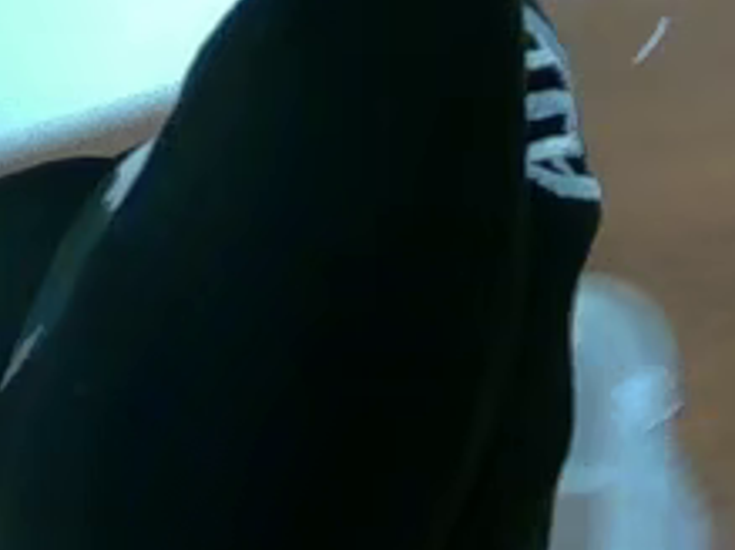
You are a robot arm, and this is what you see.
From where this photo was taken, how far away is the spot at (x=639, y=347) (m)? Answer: 0.469 m
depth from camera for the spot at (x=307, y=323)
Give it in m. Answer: 0.073 m
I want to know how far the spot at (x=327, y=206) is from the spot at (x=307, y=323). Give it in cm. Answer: 0.8 cm
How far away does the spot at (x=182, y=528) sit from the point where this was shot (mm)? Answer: 69 mm
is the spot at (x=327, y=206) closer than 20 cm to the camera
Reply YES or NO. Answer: YES
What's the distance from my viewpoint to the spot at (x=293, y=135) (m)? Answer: 0.076 m
